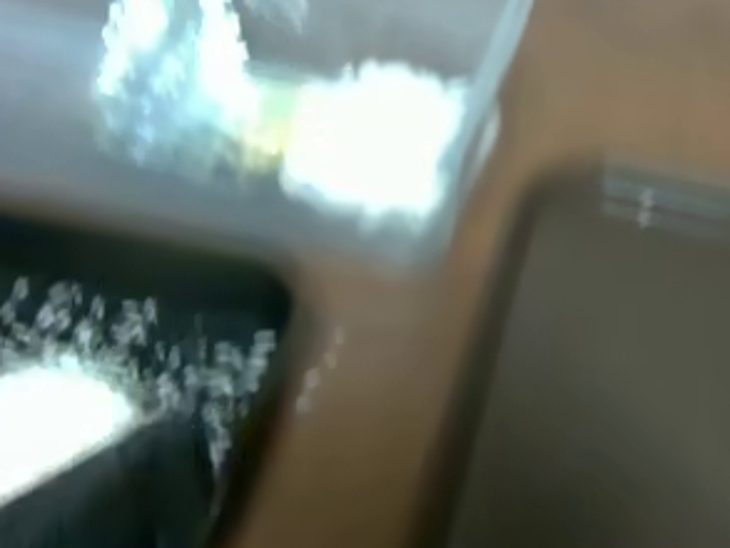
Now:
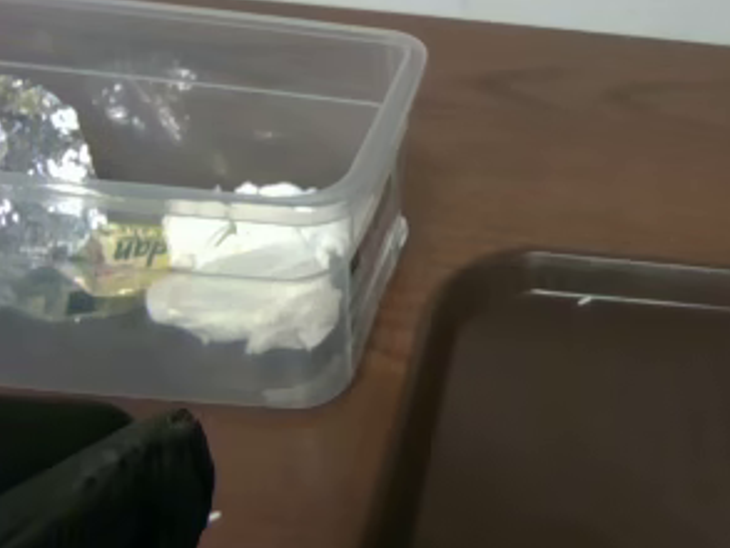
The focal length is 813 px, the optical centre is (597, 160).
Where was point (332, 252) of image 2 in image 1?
[448, 146]
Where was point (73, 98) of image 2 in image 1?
out of view
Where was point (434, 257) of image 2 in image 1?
[523, 148]
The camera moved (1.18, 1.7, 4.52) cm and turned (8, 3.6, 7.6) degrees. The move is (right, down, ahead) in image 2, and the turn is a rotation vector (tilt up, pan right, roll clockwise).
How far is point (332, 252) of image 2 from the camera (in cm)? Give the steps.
In image 1: (448, 146)
Lens distortion: small
Corrected for the turn = (448, 146) rotated by (-8, -3.6, -7.6) degrees = (400, 284)
Disparity in x = 400 − 332 = 68 px
Pixels from centre = 400 − 597 = -197 px
Depth = (focal length × move right − pixels from centre × move ahead) ÷ disparity = (813 × 1.18 − (-197) × 4.52) ÷ 68 = (959.34 − (-890.44)) ÷ 68 = 1849.78 ÷ 68 = 27.2 cm
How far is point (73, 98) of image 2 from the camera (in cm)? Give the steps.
In image 1: out of view, so can't triangulate
Depth ≈ 36.7 cm
